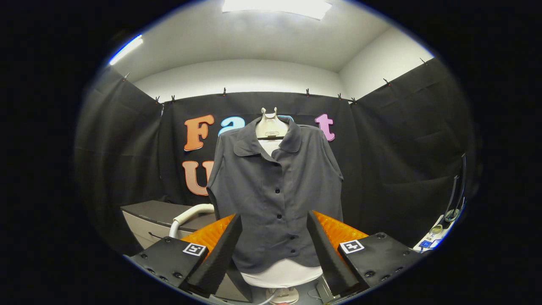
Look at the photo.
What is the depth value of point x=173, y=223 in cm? 37.6 cm
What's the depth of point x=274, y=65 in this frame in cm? 198.0 cm
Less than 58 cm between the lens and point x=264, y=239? Yes
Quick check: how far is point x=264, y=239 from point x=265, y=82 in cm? 224.2 cm
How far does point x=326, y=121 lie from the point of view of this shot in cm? 132.9 cm
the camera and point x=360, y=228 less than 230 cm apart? Yes
